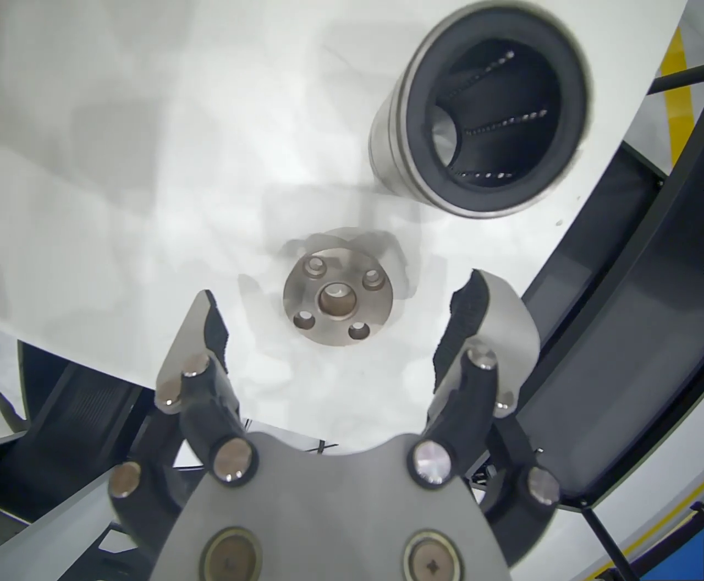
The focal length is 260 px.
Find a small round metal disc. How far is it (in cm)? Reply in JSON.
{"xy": [339, 300], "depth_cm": 12.9}
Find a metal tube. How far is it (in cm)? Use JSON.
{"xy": [484, 109], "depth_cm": 9.2}
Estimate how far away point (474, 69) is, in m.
0.072
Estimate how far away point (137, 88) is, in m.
0.119
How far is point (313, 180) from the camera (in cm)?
13.4
